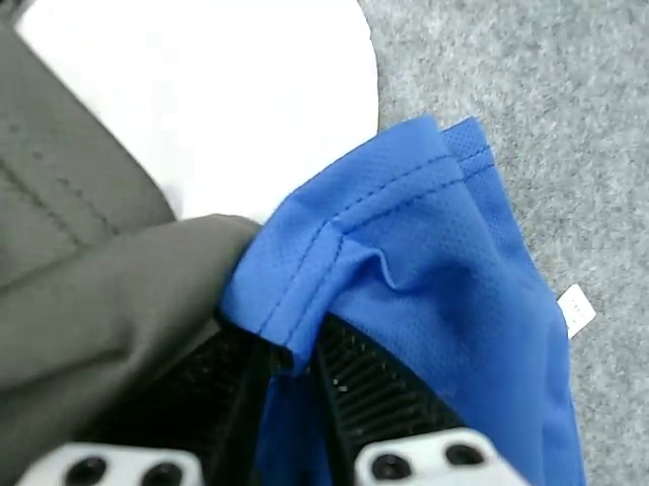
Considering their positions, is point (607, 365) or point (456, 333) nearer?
point (456, 333)

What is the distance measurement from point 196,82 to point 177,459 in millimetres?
105

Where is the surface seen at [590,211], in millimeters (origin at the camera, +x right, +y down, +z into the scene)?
(105, -10, 176)

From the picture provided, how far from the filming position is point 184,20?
0.442ft

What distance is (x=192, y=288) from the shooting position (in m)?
0.11

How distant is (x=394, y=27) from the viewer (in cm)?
15.6

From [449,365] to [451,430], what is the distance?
46 mm

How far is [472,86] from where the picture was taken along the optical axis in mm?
163

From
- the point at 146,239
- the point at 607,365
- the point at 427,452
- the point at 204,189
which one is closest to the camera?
the point at 427,452

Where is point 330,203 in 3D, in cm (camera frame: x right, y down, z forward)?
(0.4, -0.9, 12.1)

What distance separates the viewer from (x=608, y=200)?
0.18m

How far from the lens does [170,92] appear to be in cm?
13.6

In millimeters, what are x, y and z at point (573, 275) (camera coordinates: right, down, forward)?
(99, 15, 176)

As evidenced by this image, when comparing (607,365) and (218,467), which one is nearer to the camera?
(218,467)

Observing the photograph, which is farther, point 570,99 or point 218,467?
point 570,99

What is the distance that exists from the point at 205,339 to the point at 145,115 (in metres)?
0.07

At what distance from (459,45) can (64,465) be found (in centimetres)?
16.2

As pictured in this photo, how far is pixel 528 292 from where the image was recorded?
0.13 metres

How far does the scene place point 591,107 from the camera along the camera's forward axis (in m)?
0.17

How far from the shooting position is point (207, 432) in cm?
8.2

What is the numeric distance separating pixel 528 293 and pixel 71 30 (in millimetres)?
146

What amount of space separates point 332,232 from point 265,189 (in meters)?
0.03

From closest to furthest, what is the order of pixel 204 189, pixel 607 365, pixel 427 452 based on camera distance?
1. pixel 427 452
2. pixel 204 189
3. pixel 607 365
